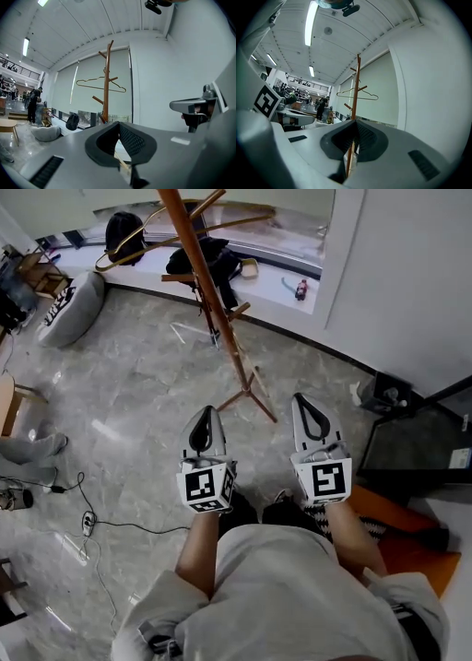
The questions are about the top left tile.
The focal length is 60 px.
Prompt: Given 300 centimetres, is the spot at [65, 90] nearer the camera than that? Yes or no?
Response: Yes.

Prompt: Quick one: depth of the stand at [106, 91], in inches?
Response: 16.3 inches or so.

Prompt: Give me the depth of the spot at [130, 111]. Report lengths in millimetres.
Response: 1089 millimetres, roughly.

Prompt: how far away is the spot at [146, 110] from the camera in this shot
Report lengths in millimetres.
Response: Maybe 835 millimetres.

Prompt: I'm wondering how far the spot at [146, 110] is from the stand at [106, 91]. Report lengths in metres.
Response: Roughly 0.703 metres in a straight line.

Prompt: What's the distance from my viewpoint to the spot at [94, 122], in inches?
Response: 52.7 inches.

